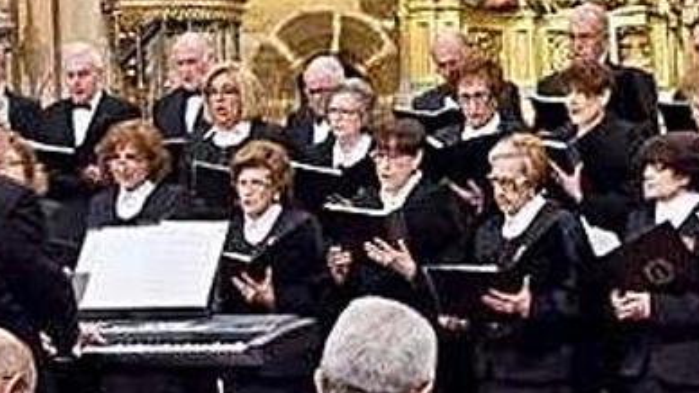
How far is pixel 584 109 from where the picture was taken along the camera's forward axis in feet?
23.0

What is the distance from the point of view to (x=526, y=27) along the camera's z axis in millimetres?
18309

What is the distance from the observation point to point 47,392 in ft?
19.7

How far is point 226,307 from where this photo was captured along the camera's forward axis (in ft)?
22.9

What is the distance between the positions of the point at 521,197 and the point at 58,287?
145 cm

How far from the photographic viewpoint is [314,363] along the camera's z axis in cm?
692

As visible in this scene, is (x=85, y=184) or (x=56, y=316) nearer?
(x=56, y=316)

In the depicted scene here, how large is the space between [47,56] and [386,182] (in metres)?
6.28

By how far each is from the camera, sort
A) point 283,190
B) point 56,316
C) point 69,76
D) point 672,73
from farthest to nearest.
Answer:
1. point 672,73
2. point 69,76
3. point 283,190
4. point 56,316

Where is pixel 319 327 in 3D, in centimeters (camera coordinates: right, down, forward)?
(-10, 43, 691)

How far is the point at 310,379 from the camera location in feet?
22.8

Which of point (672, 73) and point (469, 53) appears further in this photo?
point (672, 73)

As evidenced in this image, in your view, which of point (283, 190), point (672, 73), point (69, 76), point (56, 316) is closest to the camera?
point (56, 316)

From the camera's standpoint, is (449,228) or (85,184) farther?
(85,184)

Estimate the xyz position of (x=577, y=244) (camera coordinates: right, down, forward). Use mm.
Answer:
(687, 144, 6347)

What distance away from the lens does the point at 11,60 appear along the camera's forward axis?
40.8 feet

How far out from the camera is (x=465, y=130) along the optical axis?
7.23 m

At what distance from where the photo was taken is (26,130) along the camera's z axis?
8.46m

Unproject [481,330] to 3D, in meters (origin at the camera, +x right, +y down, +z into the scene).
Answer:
(0.41, 0.41, 6.53)

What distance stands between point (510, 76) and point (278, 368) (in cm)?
1158

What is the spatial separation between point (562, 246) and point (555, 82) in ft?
4.92

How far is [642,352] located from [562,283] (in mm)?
311

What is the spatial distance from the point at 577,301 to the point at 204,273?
1.14m
